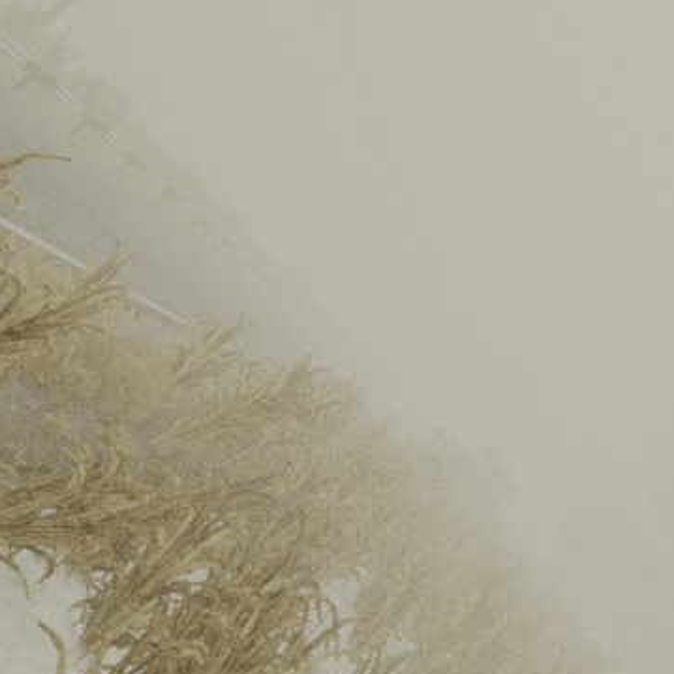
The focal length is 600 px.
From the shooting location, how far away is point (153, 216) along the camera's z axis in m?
17.1

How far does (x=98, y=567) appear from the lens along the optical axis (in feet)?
17.5

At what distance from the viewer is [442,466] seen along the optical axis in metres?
16.9

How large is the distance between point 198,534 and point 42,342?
2172 millimetres

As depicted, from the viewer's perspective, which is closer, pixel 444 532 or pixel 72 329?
pixel 72 329

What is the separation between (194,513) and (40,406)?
6.78 feet

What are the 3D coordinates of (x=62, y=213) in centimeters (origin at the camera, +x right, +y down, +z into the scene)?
(-445, -211, 1001)

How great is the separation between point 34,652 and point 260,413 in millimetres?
2889

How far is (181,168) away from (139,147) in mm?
1485

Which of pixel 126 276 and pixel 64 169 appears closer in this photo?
pixel 126 276

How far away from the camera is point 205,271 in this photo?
17810mm

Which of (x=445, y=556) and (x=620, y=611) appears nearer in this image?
(x=445, y=556)

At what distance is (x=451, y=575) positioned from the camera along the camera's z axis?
499 inches

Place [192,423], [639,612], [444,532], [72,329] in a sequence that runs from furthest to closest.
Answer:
[639,612]
[444,532]
[192,423]
[72,329]

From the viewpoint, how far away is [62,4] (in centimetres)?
1889

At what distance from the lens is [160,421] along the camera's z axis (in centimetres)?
816

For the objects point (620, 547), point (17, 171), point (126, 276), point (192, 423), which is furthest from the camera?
point (620, 547)

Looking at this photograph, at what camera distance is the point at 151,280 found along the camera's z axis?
468 inches

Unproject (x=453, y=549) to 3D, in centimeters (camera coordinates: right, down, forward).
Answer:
(247, 424, 1322)

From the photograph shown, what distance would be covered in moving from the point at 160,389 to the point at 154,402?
0.20 m
